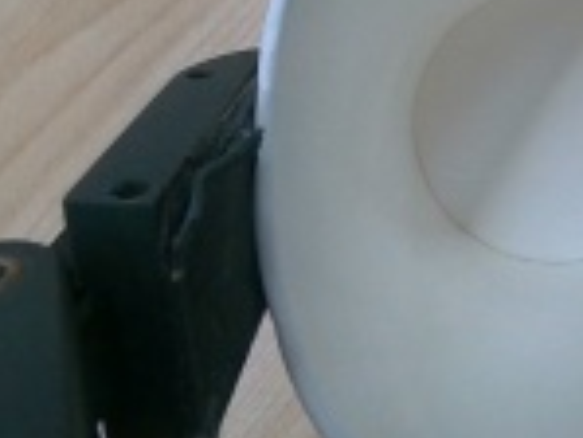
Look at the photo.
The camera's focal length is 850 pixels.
How far is the point at (41, 123) from me, looking through this camera?
20.3 centimeters.
Range to the point at (448, 107)?
16.3 centimeters.
Taking 4.7 centimeters as the threshold, is the point at (154, 217) beyond it from the camera?
Yes.
Compared with the point at (68, 377), is the point at (21, 127) closer to the camera?
No.
what depth is the point at (174, 217) at
8.0 centimeters.
Please tell me the depth of the point at (299, 420) as seen from the camera.
18.4 centimeters.
I need the actual distance from the point at (174, 217) to the point at (154, 217), not the on-screen one.
0.3 centimeters.
